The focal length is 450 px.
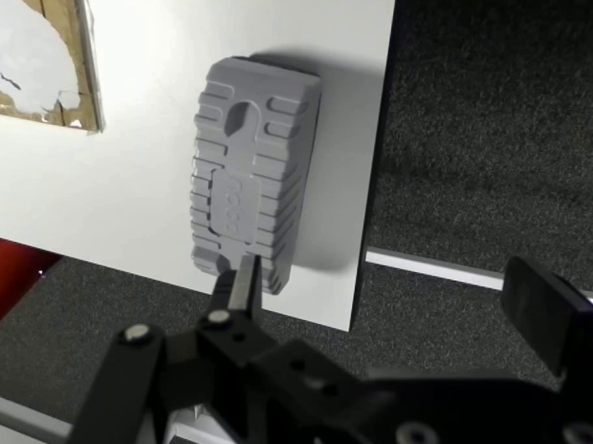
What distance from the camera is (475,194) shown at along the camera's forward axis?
39.20 inches

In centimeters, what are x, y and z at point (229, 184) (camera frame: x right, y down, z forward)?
(-3.6, -2.0, 23.6)

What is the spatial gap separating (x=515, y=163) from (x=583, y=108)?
15.5 cm

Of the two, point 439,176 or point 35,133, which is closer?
point 35,133

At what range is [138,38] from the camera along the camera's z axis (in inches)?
10.83

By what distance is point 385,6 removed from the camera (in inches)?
8.77

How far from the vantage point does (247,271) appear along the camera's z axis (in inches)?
5.71

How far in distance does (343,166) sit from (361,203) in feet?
0.086

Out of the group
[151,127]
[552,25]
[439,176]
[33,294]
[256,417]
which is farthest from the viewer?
[33,294]

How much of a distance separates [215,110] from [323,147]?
72 mm

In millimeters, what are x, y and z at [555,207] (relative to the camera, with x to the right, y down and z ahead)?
(554, -31, 953)

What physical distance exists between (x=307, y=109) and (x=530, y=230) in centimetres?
92.4

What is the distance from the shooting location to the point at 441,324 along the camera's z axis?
1.178 metres

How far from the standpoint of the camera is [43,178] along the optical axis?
35.6cm

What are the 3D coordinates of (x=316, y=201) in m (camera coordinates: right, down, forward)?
(0.013, -0.013, 0.286)

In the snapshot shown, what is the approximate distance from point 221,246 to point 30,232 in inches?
9.19

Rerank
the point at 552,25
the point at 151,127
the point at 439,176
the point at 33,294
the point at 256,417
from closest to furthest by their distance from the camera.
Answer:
the point at 256,417 → the point at 151,127 → the point at 552,25 → the point at 439,176 → the point at 33,294

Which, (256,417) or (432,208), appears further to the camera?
(432,208)

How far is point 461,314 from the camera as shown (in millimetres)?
1145

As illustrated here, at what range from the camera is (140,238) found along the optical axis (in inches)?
13.84

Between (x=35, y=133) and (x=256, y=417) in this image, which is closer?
(x=256, y=417)

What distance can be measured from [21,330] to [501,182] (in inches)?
75.21

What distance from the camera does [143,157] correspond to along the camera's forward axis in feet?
1.036
